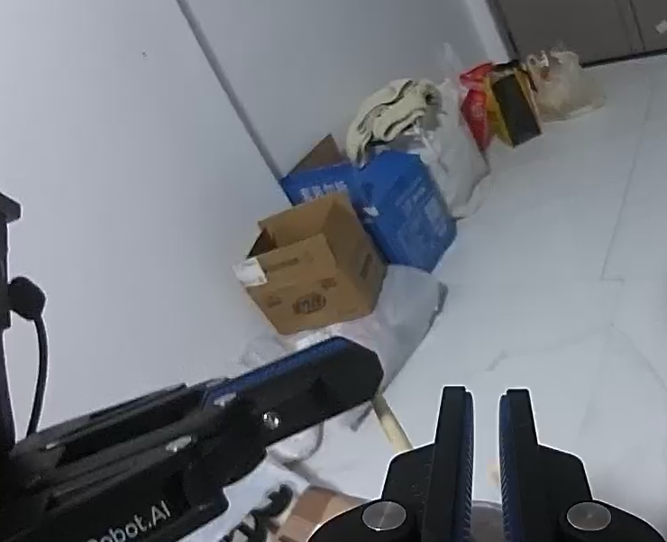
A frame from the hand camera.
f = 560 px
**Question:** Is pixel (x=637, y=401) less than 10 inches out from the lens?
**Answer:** No.

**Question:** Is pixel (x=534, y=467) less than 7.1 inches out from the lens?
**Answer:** Yes.

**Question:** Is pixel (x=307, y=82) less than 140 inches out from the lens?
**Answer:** Yes.

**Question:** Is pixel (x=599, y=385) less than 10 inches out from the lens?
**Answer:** No.

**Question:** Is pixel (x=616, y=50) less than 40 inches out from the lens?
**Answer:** No.

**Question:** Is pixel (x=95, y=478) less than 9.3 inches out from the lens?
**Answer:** Yes.

